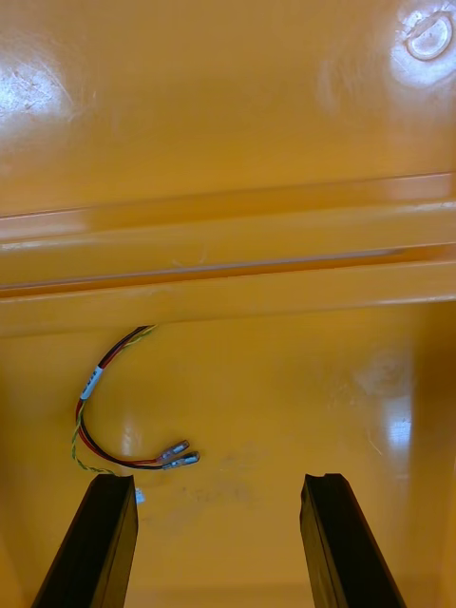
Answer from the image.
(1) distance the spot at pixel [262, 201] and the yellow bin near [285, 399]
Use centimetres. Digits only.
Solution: 11.1
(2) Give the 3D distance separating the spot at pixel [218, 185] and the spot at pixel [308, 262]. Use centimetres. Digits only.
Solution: 7.4
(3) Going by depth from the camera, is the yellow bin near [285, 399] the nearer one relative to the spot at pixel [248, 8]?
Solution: No.
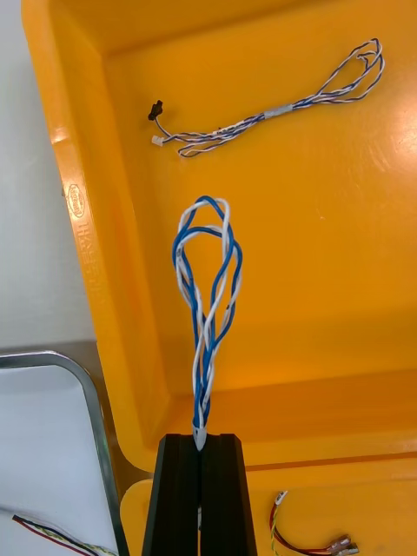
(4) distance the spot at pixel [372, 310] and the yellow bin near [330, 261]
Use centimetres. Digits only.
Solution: 4.9
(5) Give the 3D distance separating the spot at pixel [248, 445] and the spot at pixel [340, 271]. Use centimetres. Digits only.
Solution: 13.8
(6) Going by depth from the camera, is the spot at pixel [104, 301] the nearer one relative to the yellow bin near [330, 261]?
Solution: Yes.
